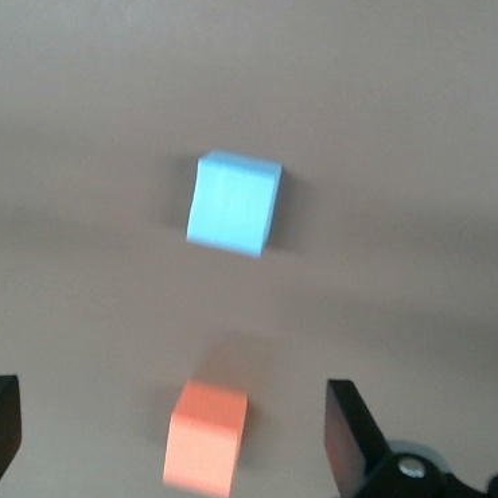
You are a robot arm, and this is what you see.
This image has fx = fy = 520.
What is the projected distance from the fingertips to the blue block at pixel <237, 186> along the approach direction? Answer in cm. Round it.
23

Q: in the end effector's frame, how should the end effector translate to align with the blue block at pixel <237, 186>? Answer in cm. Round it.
right by 3 and up by 4

